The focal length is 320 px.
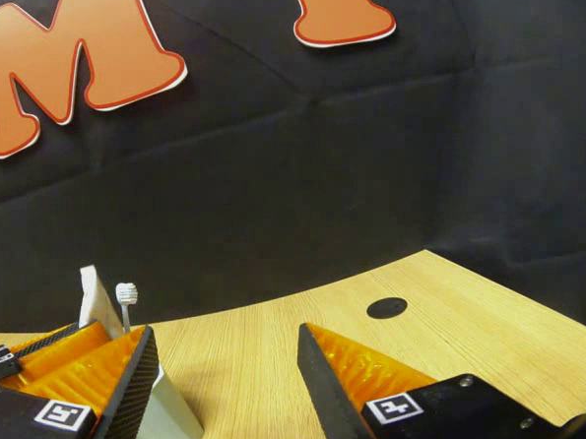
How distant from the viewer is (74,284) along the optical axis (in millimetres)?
480

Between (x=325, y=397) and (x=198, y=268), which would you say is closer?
(x=325, y=397)

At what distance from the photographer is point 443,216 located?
1.745 ft

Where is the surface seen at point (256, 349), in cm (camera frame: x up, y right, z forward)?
(-20.3, -4.0, 39.8)

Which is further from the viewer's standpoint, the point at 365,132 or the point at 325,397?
the point at 365,132

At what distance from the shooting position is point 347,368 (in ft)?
0.360

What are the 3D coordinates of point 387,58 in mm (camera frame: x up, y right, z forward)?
(268, 161, 411)

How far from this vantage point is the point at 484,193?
524 millimetres

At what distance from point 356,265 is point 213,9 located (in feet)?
1.694

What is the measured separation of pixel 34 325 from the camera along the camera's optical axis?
1.648 ft

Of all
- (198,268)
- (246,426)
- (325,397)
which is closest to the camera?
(325,397)

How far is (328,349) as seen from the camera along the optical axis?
0.126 meters

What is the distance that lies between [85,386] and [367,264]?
51.2 centimetres

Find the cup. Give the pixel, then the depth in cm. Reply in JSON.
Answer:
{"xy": [168, 420], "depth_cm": 20.3}

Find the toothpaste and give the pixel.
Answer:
[97, 301]

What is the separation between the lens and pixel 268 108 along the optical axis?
417mm

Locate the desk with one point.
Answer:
(471,327)

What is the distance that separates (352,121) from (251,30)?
209mm

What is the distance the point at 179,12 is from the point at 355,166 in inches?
14.57

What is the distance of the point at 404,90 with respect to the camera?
43.4 cm
